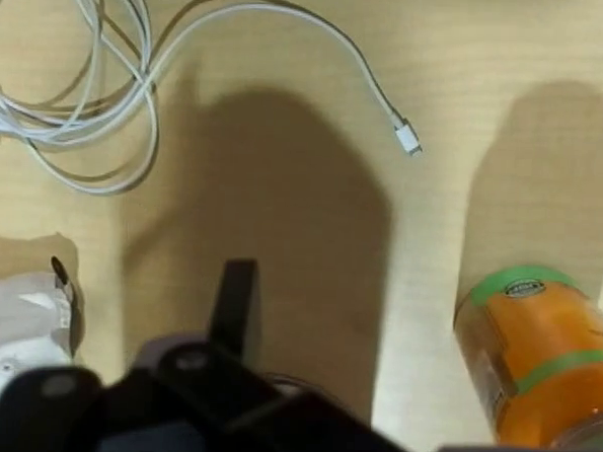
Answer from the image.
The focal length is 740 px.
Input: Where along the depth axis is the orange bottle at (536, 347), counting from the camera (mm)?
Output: Roughly 373 millimeters.
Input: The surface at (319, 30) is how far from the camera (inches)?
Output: I'd say 16.9 inches.
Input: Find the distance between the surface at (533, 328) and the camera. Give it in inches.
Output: Its depth is about 15.4 inches.
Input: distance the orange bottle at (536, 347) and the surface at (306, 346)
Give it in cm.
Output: Somewhere around 16.6 centimeters.
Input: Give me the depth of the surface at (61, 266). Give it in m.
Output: 0.466 meters from the camera.
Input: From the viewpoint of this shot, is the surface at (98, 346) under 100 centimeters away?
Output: Yes
